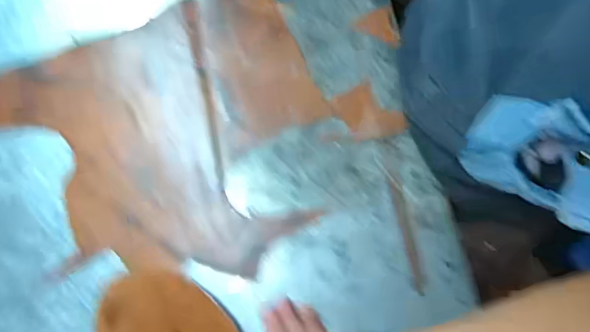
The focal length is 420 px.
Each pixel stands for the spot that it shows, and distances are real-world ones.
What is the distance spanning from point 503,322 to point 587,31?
248 mm

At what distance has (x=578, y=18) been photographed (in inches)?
8.67

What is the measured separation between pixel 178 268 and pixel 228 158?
5.00 inches

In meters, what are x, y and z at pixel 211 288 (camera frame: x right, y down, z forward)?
(-0.087, 0.129, 0.451)

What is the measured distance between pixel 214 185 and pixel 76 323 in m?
0.205

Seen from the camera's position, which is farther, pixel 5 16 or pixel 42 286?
pixel 5 16

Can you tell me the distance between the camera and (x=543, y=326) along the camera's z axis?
34.5 centimetres

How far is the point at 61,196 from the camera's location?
468 mm

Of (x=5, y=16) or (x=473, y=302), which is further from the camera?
(x=5, y=16)

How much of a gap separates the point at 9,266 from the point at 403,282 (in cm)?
42.2

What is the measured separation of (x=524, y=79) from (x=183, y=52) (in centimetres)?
36.0

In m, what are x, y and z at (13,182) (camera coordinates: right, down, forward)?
(-0.310, 0.017, 0.468)

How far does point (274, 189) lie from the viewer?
473mm

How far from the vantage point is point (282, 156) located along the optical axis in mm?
477

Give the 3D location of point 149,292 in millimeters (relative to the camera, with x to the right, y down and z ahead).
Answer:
(-152, 132, 448)

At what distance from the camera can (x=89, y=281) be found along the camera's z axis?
1.500 ft

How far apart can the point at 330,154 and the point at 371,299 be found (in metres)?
0.161

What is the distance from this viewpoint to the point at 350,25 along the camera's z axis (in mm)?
502

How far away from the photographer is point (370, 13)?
504 mm

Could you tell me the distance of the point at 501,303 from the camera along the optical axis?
376 millimetres
